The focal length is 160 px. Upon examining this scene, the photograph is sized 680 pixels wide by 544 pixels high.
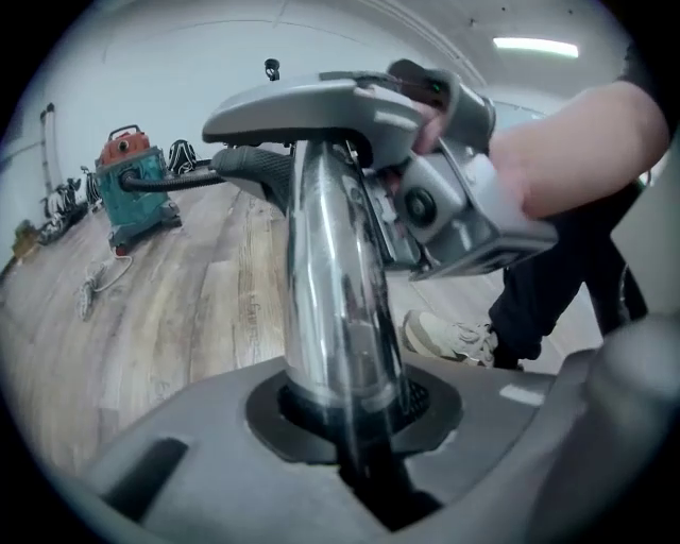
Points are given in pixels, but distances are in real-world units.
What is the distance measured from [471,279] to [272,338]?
2.422ft

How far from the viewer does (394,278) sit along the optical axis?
1.586ft

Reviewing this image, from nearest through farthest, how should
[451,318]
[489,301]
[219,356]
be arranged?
1. [219,356]
2. [451,318]
3. [489,301]

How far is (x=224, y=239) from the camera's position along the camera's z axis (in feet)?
1.565

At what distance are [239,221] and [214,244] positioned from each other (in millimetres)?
177

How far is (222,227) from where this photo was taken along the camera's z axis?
527mm

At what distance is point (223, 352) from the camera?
0.236 metres

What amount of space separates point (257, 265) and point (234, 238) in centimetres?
18.1

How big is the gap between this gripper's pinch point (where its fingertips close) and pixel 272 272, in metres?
0.366

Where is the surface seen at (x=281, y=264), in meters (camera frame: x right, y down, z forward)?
(-0.182, -0.018, 0.443)

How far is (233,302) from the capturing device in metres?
0.319

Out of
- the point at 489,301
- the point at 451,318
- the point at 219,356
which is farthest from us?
the point at 489,301

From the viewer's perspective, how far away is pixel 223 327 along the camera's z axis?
270 millimetres

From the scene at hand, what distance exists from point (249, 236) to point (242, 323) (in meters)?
0.347

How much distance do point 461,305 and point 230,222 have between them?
0.907m

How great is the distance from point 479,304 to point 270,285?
674 mm

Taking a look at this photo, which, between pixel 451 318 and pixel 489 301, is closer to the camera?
pixel 451 318

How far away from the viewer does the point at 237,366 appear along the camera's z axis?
0.744 feet

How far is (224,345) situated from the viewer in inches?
9.67

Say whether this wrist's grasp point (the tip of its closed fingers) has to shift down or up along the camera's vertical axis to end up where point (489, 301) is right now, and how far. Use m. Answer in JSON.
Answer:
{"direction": "down", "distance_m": 0.066}

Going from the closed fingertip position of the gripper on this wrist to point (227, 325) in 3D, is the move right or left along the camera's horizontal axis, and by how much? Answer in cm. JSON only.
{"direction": "left", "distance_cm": 24.5}

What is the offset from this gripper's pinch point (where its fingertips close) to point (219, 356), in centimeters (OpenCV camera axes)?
(-23.5, 10.4, 11.8)

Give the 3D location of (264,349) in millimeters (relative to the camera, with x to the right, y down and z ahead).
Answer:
(-149, 146, 262)

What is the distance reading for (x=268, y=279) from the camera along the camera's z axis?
0.389 m

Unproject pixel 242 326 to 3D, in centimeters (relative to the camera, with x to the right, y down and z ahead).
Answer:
(-20.6, 11.5, 28.4)

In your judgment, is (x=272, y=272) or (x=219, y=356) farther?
(x=272, y=272)
